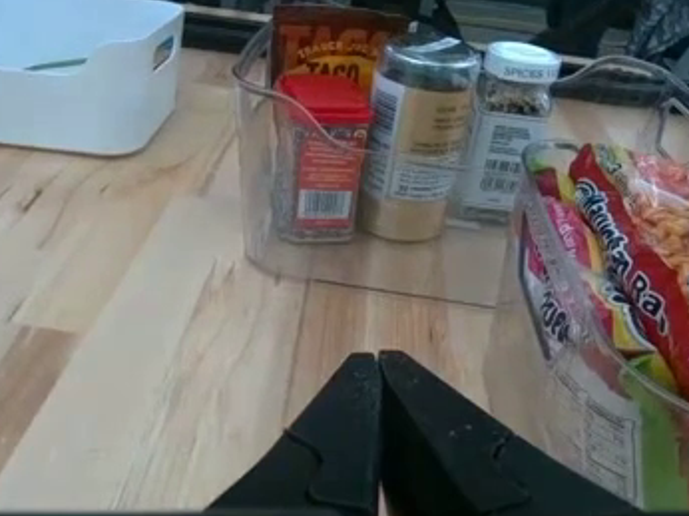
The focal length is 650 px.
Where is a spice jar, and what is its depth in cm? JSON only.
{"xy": [429, 64], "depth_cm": 34.5}
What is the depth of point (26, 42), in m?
0.534
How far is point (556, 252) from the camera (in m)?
0.232
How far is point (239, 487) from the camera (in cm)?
6.3
